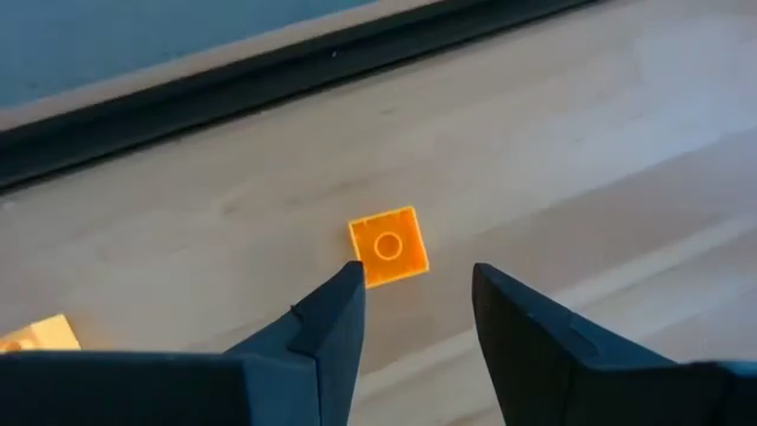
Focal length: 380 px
Question: A curtain drawn sideways across the camera's view hides the yellow block near x=36, y=337 sooner than the orange block near x=389, y=247. Was it drawn from the left or right?
Answer: left

Question: Filling the blank in 'the yellow block near x=36, y=337 is to the ___ of the orange block near x=389, y=247', which word makes it true, right or left?
Answer: left

